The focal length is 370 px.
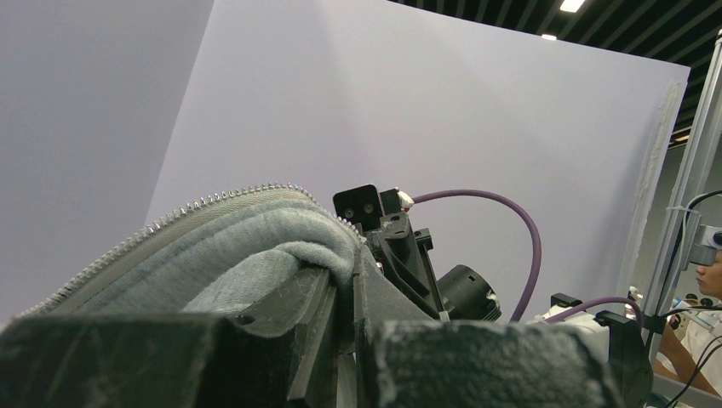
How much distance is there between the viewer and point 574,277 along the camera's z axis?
30.34 inches

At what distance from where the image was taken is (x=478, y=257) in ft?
2.585

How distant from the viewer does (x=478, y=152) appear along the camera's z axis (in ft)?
2.619

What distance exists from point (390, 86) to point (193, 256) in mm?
780

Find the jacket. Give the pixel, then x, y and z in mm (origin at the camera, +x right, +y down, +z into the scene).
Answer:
(255, 246), at (-29, 11, 104)

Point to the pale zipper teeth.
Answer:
[212, 200]

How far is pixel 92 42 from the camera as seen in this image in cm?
61.7

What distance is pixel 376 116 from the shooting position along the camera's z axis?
0.816 meters

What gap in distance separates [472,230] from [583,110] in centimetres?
35.4

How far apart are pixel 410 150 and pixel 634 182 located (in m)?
0.481

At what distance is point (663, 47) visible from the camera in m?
2.416

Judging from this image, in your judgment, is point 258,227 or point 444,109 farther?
point 444,109

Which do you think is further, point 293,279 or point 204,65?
point 204,65

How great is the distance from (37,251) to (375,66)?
2.421ft

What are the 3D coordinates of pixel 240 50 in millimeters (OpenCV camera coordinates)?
(-273, -365, 844)

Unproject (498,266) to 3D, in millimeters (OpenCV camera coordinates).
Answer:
(298, 123, 785)

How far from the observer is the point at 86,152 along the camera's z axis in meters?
0.666

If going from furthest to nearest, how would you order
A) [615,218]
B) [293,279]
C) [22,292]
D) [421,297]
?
[615,218], [22,292], [421,297], [293,279]

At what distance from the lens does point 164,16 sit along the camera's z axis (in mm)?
738
